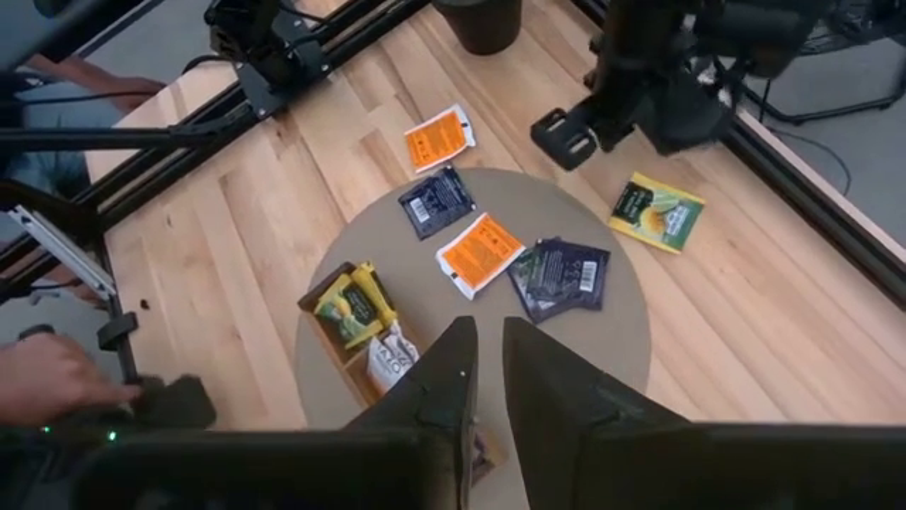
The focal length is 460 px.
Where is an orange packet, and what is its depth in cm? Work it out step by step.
Location: (486, 248)
Opposite edges: (452, 277), (504, 230)
Size in pixels = √((504 - 452)² + (277 - 230)²) = 70 px
Real size ≈ 7.7 cm
Depth = focal length × real size / size in pixels = 460 × 7.7 / 70 = 50.6 cm
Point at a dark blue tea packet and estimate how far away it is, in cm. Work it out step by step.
Location: (435, 203)
Opposite edges: (409, 218), (463, 186)
Size in pixels = √((463 - 409)² + (218 - 186)²) = 63 px
Real size ≈ 7.2 cm
Depth = focal length × real size / size in pixels = 460 × 7.2 / 63 = 52.6 cm
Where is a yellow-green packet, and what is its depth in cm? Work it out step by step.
Location: (656, 211)
Opposite edges: (619, 198), (691, 227)
Size in pixels = √((691 - 619)² + (227 - 198)²) = 78 px
Real size ≈ 7.5 cm
Depth = focal length × real size / size in pixels = 460 × 7.5 / 78 = 44.2 cm
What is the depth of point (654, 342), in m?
0.43
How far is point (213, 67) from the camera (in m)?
0.71
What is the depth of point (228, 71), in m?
0.70
